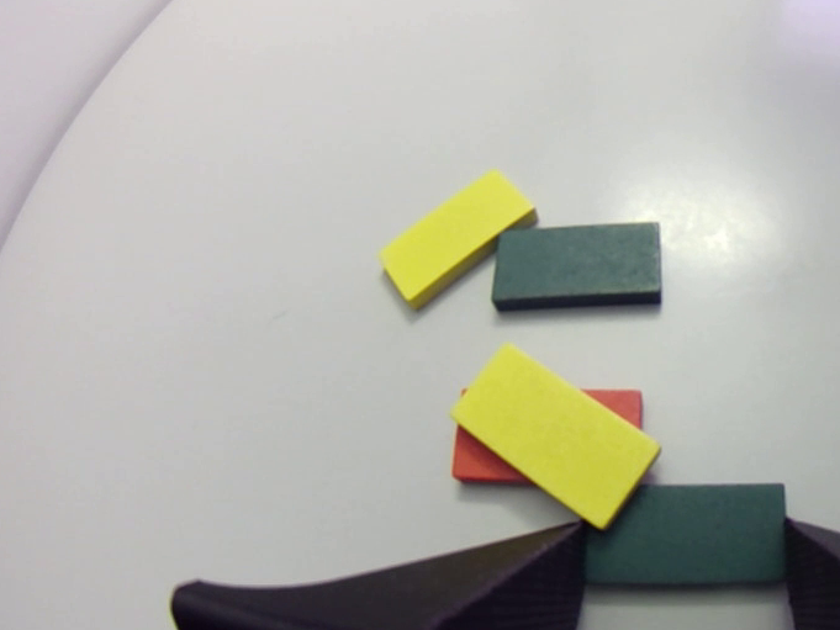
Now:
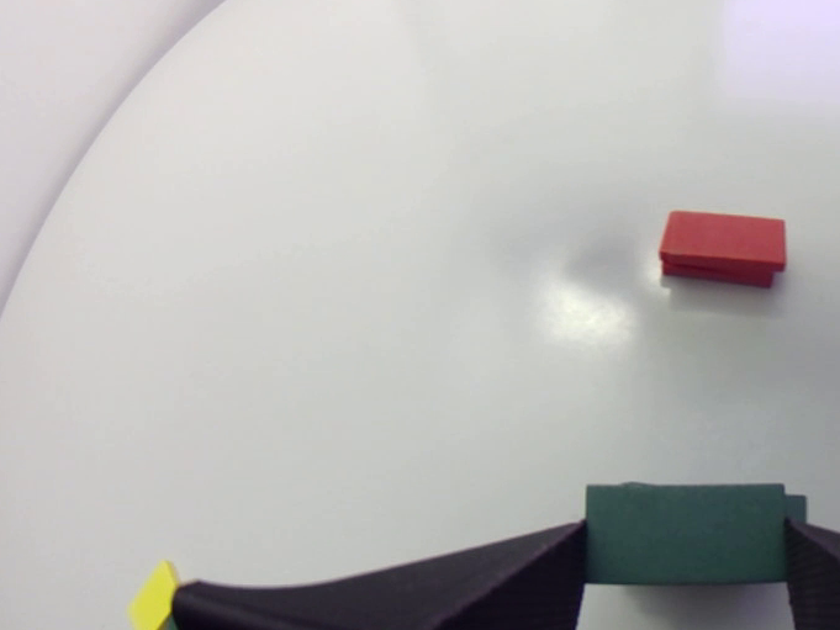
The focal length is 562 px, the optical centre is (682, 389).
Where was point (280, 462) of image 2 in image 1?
[722, 78]
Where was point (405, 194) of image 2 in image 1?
out of view
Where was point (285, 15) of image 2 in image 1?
out of view
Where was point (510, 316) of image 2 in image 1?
out of view
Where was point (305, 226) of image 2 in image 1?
out of view
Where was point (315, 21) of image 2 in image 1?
out of view
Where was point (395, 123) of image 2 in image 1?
out of view
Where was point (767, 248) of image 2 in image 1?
out of view
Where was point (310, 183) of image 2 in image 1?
out of view
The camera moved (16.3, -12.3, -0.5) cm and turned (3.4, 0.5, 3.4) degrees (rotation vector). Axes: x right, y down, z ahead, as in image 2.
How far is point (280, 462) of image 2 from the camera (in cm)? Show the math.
In image 1: (722, 78)
Lens distortion: too large to triangulate
Depth by eye ≈ 17.7 cm
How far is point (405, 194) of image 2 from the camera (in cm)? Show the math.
In image 1: out of view, so can't triangulate
Depth by eye ≈ 22.9 cm
